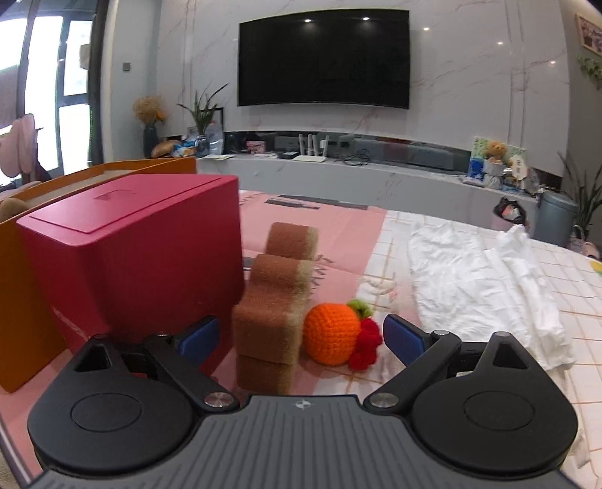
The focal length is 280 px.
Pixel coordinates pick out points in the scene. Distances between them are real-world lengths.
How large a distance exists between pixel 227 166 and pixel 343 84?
0.982m

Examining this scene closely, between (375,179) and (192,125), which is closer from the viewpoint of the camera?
(375,179)

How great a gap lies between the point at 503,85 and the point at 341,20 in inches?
44.30

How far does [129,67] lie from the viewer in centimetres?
187.2

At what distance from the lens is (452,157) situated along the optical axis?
1589mm

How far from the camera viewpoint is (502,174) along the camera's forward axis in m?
1.379

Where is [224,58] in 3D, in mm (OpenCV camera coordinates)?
(-630, -1552, 1805)

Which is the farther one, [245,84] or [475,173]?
[245,84]

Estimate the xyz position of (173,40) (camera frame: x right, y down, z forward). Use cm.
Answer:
(-120.7, -197.1, 186.3)

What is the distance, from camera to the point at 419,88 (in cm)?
146.6

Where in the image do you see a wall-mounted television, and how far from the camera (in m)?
(324, 57), 1.496 m

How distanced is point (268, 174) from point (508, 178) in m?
1.580

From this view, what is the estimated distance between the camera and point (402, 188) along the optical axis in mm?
1544

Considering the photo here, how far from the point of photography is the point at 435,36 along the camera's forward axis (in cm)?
125.4

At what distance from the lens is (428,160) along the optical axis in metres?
1.664

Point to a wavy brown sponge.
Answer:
(277, 301)

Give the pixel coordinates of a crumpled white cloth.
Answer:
(481, 271)

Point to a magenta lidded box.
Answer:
(132, 252)

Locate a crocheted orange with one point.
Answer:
(330, 332)

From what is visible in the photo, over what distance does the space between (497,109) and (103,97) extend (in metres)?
3.149

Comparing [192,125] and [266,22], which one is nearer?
[266,22]

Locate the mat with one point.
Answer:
(339,226)

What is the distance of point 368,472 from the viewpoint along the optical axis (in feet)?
0.139
